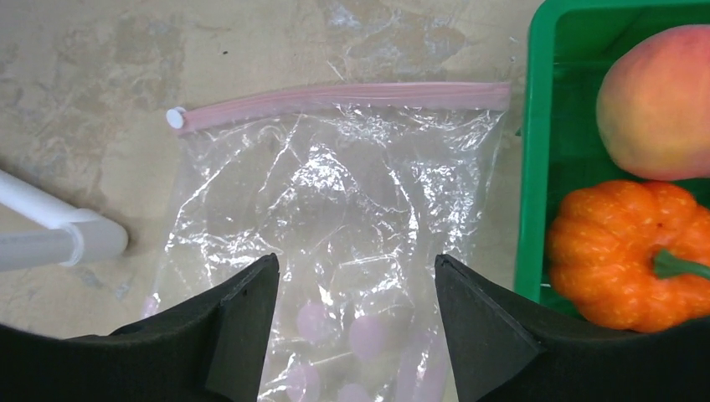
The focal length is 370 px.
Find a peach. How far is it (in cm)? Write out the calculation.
Position in the image: (654, 92)
Endpoints: (653, 36), (653, 178)
Size in the image = 178 - 36 = 142 px
Real size ≈ 6.6 cm
Depth = focal length · real size / size in the image = 370 · 6.6 / 142 = 17.2 cm
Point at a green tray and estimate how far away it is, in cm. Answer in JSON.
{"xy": [585, 31], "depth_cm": 19.0}
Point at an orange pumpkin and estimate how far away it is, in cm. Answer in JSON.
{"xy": [627, 246], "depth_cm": 17.6}
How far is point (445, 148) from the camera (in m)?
0.25
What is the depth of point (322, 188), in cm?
27.3
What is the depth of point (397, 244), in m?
0.26
